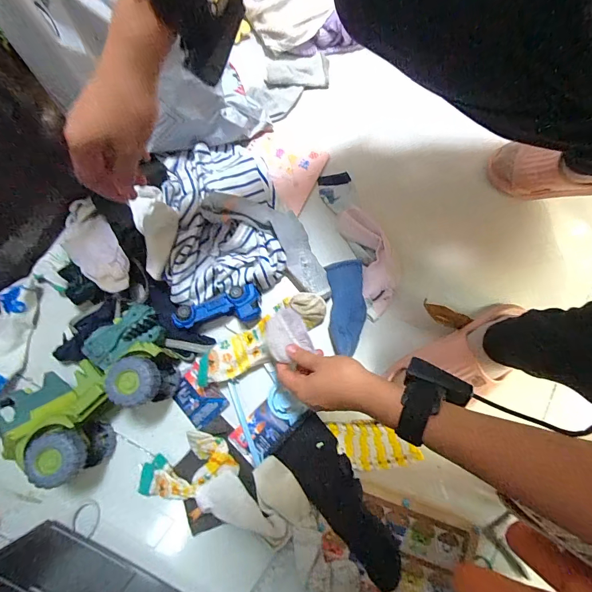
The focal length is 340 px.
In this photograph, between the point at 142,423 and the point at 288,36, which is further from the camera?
the point at 288,36

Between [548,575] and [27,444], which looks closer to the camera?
[548,575]

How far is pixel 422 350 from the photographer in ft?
1.63

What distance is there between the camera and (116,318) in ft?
1.59

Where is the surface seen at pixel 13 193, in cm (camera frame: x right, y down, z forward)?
(-37.8, -13.7, 45.9)

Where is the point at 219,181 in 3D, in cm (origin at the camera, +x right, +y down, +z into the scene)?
(-12.1, -18.1, 54.2)

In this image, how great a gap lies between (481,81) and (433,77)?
52 millimetres

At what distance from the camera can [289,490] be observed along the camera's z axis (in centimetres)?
46.1

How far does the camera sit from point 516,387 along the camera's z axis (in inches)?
21.11

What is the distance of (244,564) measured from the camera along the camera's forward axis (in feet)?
1.53

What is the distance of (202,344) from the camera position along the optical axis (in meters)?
0.50

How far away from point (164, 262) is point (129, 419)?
0.762ft

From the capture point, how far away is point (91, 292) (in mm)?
501

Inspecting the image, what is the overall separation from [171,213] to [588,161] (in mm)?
549

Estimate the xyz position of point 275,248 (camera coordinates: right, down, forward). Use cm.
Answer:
(-3.0, -7.0, 50.5)

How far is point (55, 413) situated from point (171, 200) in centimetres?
31.8

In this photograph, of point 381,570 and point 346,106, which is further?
point 346,106

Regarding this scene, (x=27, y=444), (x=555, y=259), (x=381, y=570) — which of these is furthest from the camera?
(x=555, y=259)

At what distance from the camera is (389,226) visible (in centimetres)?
55.9

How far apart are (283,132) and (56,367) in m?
0.53

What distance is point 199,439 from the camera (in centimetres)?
47.1

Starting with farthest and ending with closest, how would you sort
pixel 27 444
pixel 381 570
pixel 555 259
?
pixel 555 259
pixel 381 570
pixel 27 444

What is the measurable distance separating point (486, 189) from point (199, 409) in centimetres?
61.6
